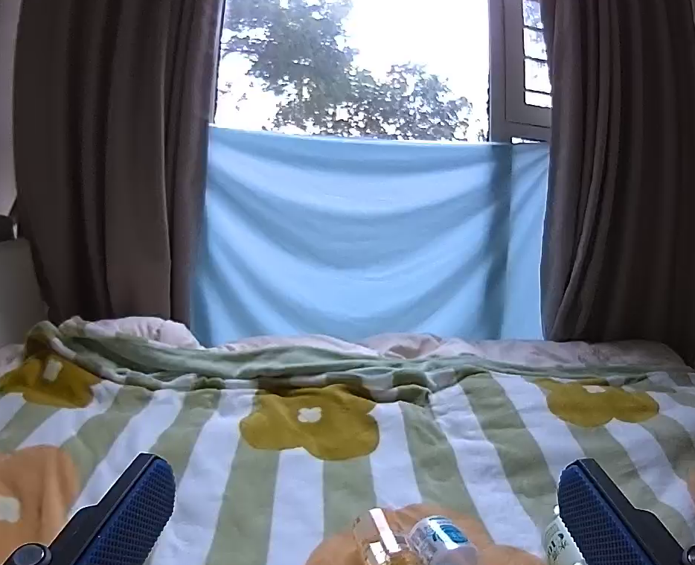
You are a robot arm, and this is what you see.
lens-to-blue-label cup distance (m) ... 0.40
the spot at (568, 64) z-depth (m) ... 1.08
green-label cup (x, y) ... (566, 557)
Euclidean distance the spot at (452, 276) to the spot at (208, 315) (m) ... 0.70
